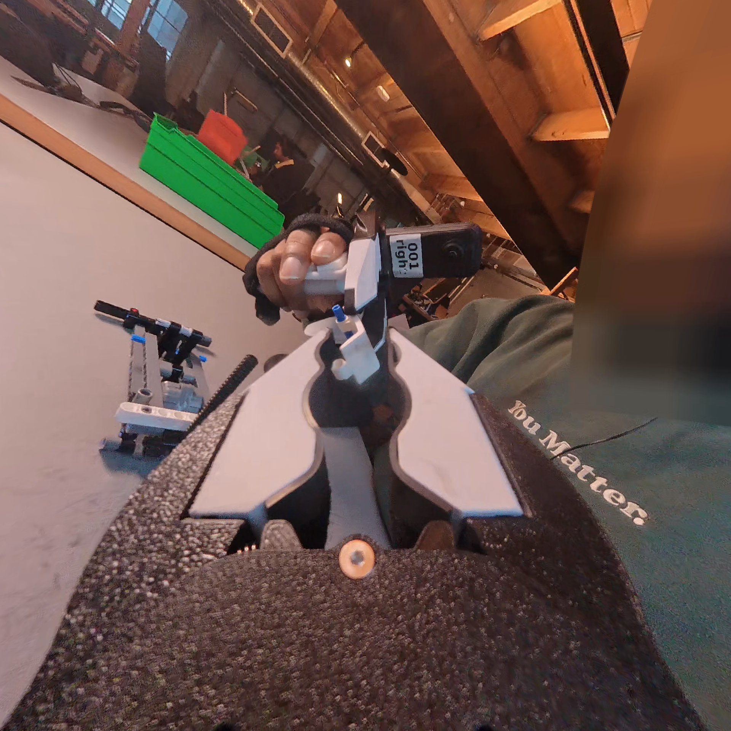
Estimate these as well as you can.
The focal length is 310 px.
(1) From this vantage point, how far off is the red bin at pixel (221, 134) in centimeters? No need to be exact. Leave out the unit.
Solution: 252
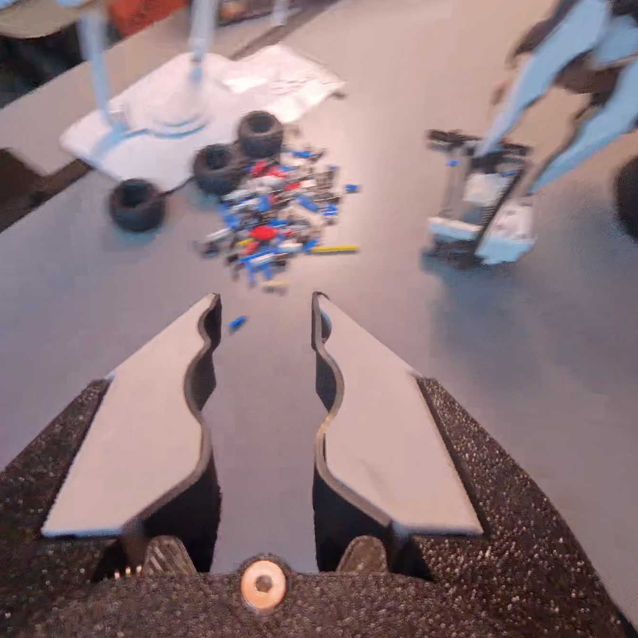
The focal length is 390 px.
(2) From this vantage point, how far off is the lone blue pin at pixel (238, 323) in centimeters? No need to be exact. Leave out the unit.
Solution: 31
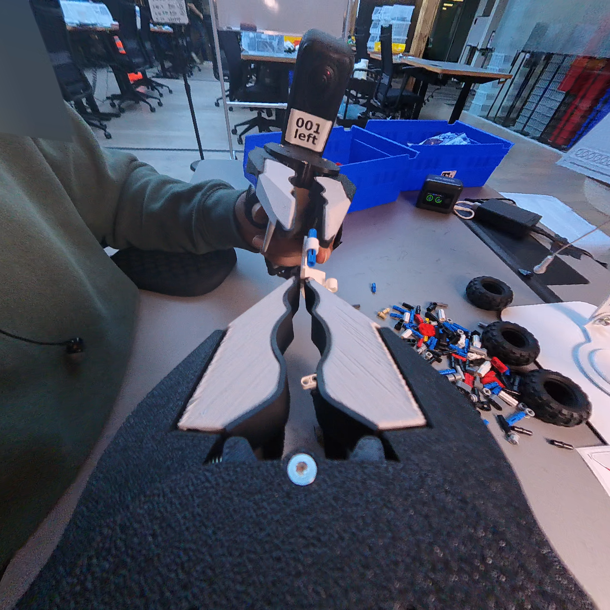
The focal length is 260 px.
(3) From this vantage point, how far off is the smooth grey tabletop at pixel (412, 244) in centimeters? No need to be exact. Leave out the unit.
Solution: 46
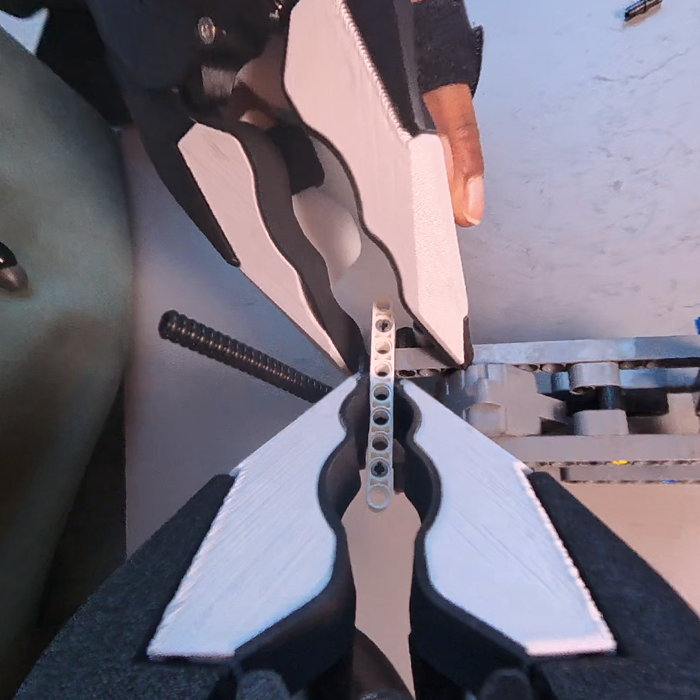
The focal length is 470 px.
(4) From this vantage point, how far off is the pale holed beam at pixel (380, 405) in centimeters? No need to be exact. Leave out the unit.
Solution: 13
